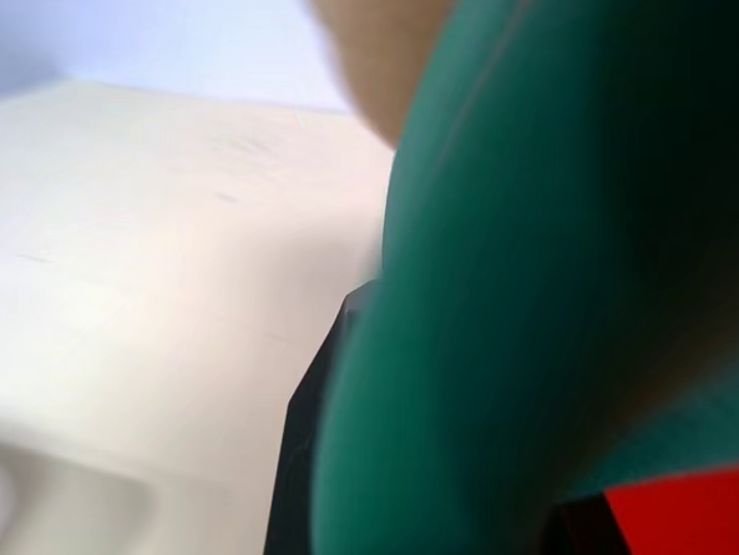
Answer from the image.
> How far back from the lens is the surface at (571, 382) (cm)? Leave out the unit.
6.7
